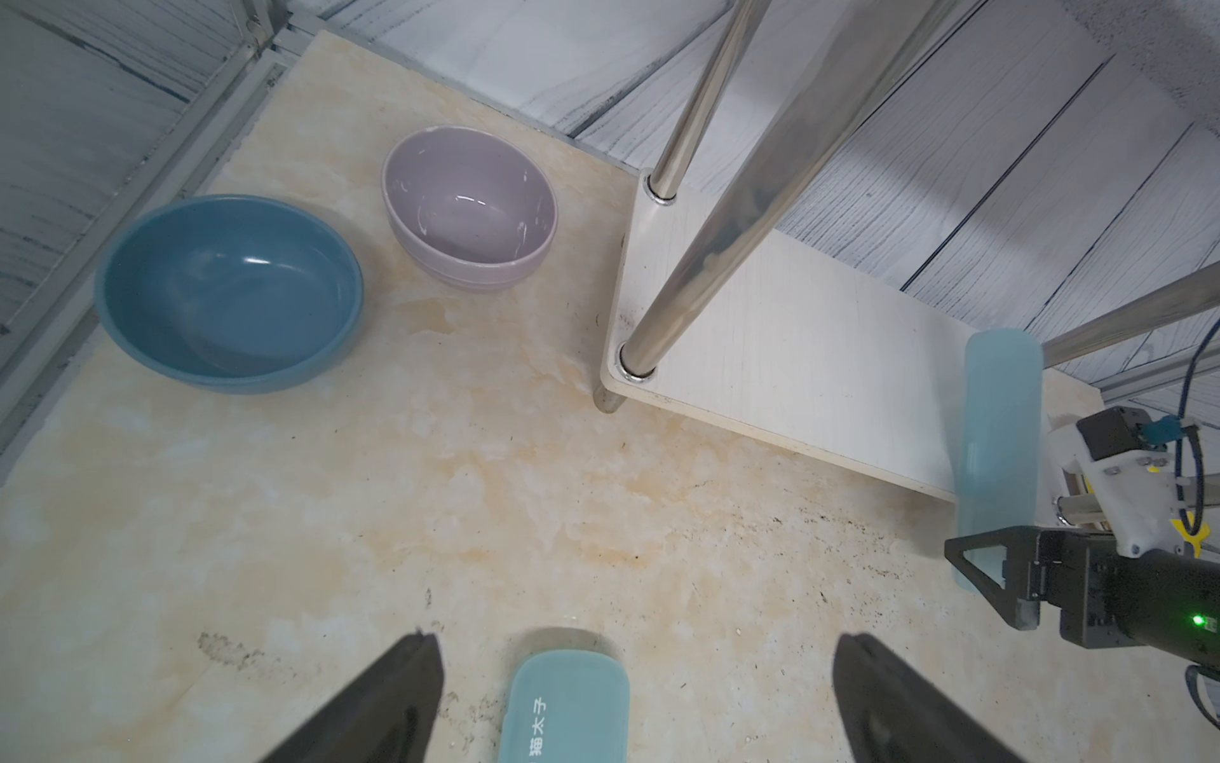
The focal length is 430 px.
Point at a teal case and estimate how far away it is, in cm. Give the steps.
Pixel: (569, 695)
Opposite edges: (508, 706), (628, 706)
Span in pixels = 628 − 508 = 120 px
True span ≈ 7.2 cm
Depth = focal length × true span ÷ span in pixels = 430 × 7.2 ÷ 120 = 25.8 cm
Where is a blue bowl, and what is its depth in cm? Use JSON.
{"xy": [230, 284], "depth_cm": 26.5}
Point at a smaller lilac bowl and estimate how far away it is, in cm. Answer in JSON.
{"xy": [467, 194], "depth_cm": 32.8}
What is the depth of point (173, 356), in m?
0.229
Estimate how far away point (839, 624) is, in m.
0.354
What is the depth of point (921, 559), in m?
0.411
